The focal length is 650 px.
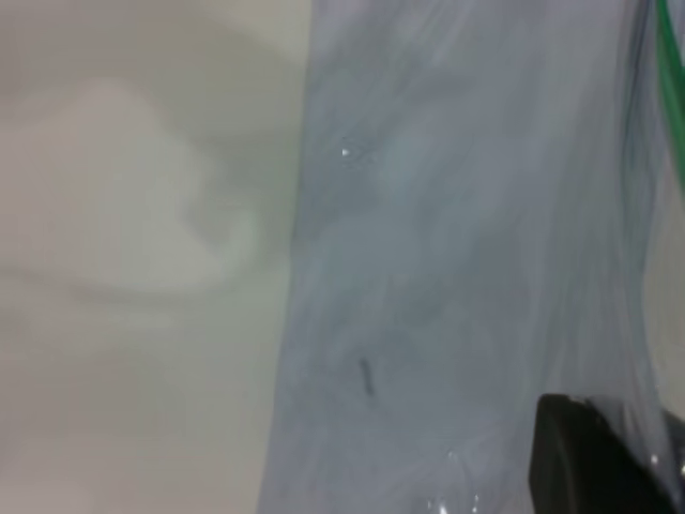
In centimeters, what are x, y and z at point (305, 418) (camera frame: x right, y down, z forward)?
(-1.4, 6.9, 28.9)

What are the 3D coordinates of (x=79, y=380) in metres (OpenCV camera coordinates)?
(-0.116, 0.053, 0.296)

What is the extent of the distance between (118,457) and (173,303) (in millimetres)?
71

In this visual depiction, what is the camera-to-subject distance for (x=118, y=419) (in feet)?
0.948

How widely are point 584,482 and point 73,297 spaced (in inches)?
10.72

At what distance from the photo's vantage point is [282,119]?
1.109 feet

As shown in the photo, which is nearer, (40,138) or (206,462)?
(206,462)

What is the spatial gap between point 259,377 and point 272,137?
12.3 centimetres

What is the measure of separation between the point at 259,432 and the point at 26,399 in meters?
0.107

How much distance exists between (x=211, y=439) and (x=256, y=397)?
2.6cm

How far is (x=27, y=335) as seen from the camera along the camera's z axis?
30.8 centimetres

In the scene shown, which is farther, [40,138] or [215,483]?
[40,138]

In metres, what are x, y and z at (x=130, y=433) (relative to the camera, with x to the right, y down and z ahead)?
(-0.090, 0.075, 0.286)

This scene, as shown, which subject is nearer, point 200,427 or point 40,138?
point 200,427

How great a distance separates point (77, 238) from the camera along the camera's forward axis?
324 millimetres

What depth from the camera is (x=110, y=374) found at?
296mm

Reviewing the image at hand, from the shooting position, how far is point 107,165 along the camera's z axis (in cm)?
33.8

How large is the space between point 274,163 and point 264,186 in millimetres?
14

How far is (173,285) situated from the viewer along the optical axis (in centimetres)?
30.9

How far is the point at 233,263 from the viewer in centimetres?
31.4

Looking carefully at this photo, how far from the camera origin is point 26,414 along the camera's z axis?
0.293m
